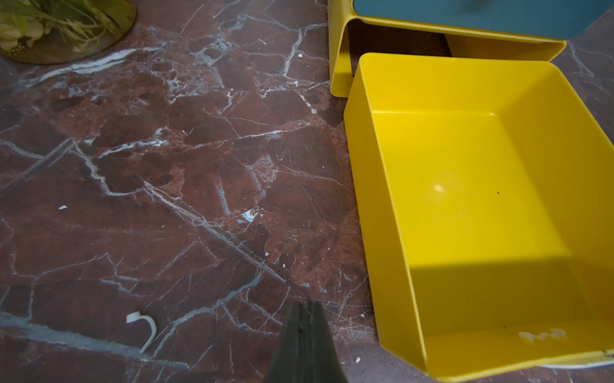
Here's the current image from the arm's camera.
(1) dist the marble table seen at [166, 166] to the pulled-out yellow drawer seen at [465, 199], in inches?
Solution: 10.6
(2) Depth to the spot at [511, 332], please. Measure in inches.
Solution: 5.8
(3) Distance of the spot at [275, 261] relative to the spot at [91, 197], in inches?
Solution: 6.1
(4) In this image, is the pulled-out yellow drawer seen at [465, 199] over 20 inches away from the camera? Yes or no?
Solution: No
